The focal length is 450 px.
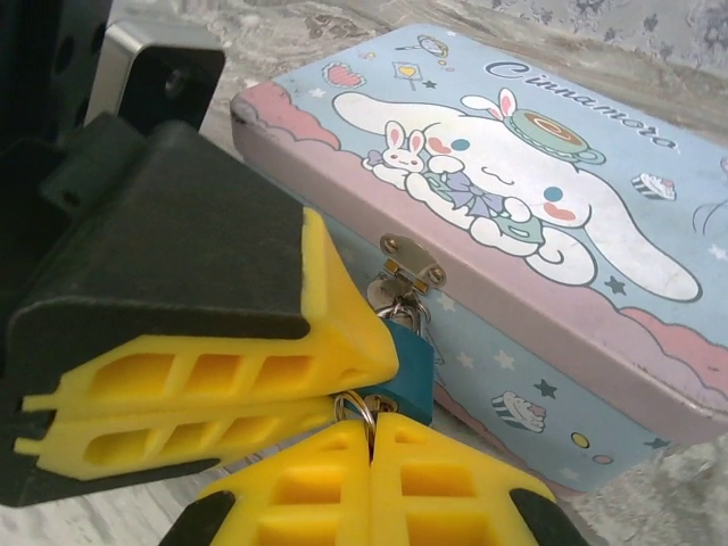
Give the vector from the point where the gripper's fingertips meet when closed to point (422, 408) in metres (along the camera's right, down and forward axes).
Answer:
(0.012, -0.005, 0.008)

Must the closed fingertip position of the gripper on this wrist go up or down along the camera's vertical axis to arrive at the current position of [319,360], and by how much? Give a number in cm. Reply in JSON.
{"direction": "up", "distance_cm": 2.0}

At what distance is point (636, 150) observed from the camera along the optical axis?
15.8 cm

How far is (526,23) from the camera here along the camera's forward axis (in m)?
0.418

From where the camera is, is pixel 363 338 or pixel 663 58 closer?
pixel 363 338

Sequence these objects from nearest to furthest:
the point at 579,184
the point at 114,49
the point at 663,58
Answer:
the point at 114,49 → the point at 579,184 → the point at 663,58

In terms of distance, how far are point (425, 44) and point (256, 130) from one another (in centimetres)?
9.5

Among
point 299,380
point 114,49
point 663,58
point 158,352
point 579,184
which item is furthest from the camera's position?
point 663,58

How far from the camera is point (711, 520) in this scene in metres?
0.158

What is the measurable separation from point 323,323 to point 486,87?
0.145 meters

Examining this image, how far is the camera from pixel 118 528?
0.140m

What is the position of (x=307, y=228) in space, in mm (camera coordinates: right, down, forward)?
(-11, -9, 87)

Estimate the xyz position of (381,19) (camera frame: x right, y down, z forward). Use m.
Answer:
(0.014, -0.225, 0.392)

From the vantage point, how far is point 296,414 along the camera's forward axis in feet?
0.302

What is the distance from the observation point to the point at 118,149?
0.263ft

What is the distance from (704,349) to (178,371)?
10.8 centimetres

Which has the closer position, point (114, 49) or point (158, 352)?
point (158, 352)

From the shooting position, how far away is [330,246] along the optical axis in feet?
0.299

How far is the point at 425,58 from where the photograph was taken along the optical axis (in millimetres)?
182

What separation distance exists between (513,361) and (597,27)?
1.464 ft

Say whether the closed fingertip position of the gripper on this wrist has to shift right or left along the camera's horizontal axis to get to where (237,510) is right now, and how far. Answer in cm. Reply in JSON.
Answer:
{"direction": "left", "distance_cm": 1.9}

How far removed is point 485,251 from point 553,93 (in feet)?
0.359

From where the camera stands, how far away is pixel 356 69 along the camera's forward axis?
168 millimetres

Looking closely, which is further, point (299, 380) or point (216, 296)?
point (299, 380)

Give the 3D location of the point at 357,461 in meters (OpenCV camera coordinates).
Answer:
(-0.001, 0.031, 0.073)

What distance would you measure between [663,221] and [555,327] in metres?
0.057

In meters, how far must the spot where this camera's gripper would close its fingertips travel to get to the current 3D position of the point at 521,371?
0.049
